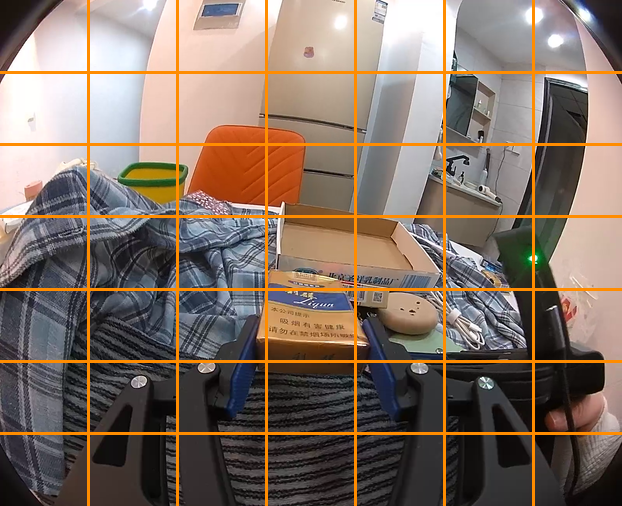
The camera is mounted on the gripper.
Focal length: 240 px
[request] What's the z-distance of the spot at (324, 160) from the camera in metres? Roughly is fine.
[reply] roughly 1.09 metres
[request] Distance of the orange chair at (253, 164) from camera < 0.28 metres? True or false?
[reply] false
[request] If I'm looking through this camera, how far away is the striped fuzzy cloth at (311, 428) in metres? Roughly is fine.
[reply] roughly 0.12 metres
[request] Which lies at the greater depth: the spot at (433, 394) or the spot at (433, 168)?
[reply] the spot at (433, 168)
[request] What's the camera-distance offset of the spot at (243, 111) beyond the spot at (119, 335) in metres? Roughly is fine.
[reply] roughly 1.18 metres
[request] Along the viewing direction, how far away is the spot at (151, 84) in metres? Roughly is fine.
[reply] roughly 1.04 metres
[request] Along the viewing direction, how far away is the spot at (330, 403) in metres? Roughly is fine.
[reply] roughly 0.13 metres
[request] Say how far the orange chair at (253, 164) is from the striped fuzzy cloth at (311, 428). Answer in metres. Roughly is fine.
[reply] roughly 0.70 metres
